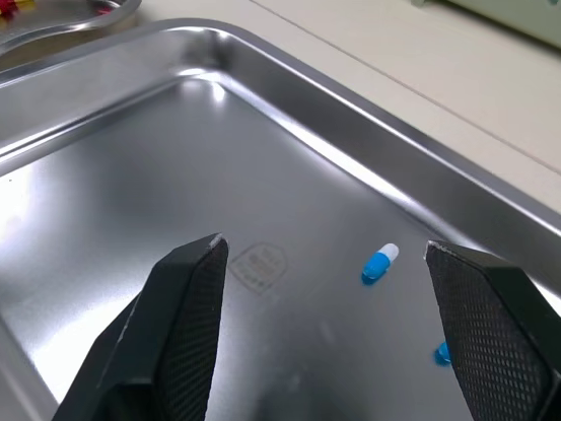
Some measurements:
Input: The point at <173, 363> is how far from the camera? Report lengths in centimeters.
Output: Close to 6.2 centimeters.
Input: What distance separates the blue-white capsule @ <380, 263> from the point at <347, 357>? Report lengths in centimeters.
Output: It's about 4.4 centimeters.
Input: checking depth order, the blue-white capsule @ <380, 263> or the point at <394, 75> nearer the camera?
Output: The nearer one is the blue-white capsule @ <380, 263>.
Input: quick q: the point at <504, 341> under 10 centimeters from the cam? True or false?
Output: true
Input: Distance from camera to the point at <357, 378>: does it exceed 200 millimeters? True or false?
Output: false
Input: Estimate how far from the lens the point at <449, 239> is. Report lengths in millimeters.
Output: It's roughly 180 millimeters from the lens.
